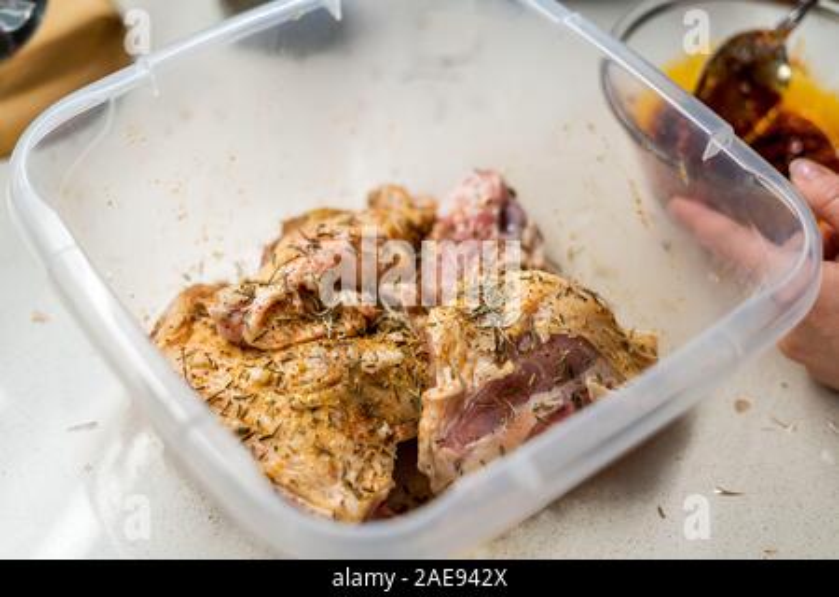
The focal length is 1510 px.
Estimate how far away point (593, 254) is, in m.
0.71
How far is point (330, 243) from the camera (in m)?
0.64
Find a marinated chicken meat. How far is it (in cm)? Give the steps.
Location: (390, 353)
Opposite edges: (174, 368), (647, 334)
Apparent size = √((647 − 174)² + (368 − 334)²) = 474 px
Actual size ≈ 19.0 cm
Depth = focal length × actual size / apparent size = 1510 × 19.0 / 474 = 60.5 cm
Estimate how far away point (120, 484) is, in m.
0.64
